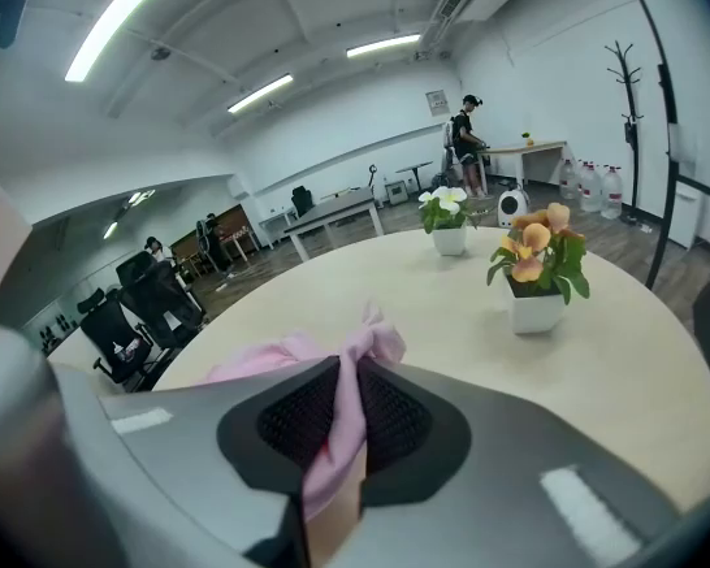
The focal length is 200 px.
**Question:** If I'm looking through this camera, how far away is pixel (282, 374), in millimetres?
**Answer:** Roughly 89 mm.

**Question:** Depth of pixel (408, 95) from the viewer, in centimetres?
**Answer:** Approximately 300.2 cm.

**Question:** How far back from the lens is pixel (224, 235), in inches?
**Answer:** Depth: 189.1 in.

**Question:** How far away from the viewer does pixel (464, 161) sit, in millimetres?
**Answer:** Roughly 2429 mm.

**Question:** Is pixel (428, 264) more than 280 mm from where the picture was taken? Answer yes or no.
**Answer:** Yes.

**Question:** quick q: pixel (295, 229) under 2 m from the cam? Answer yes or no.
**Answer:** Yes.

